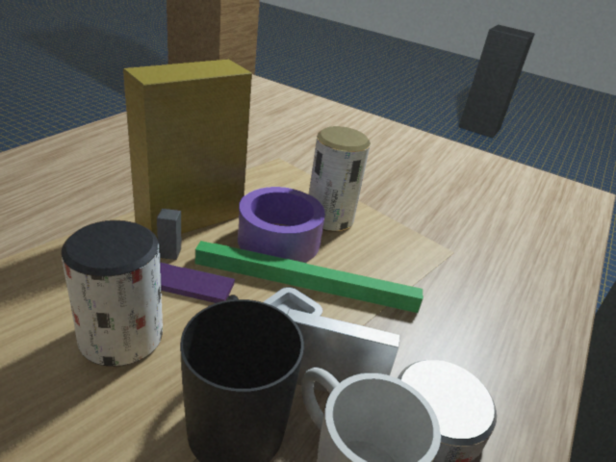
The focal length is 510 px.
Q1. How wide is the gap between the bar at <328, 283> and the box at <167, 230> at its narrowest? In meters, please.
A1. 0.02 meters

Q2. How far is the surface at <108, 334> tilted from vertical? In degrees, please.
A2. 0 degrees

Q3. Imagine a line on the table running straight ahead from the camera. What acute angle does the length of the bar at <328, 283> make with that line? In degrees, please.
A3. 84 degrees

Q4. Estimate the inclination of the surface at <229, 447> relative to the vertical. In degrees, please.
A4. 3 degrees

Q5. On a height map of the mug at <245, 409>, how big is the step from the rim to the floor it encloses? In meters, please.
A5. 0.10 meters

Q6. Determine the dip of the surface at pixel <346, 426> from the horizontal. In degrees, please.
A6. 85 degrees

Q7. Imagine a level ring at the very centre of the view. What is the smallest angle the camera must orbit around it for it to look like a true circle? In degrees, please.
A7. 56 degrees

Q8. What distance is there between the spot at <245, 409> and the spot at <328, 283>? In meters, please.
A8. 0.24 meters

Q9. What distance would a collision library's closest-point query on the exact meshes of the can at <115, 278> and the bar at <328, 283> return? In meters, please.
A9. 0.09 meters

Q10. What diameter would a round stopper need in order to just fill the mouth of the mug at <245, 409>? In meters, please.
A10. 0.08 meters

